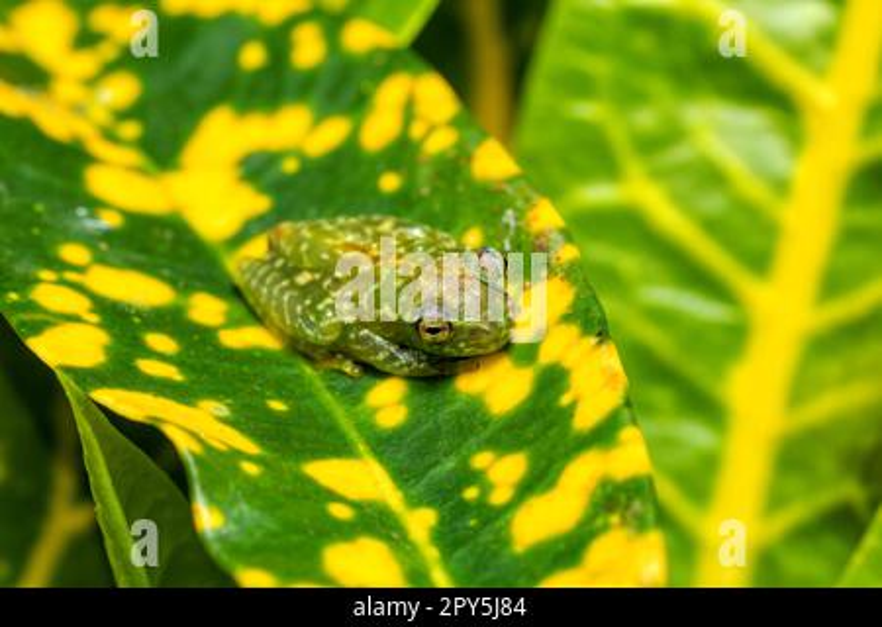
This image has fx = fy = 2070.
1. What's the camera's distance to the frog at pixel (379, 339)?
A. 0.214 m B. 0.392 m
A
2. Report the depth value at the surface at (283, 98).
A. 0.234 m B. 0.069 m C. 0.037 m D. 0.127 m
A
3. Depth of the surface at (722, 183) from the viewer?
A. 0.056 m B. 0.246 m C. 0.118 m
B
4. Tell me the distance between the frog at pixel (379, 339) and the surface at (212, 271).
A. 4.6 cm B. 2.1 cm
B
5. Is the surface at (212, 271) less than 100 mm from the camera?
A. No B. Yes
A
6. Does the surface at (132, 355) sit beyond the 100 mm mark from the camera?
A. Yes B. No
A
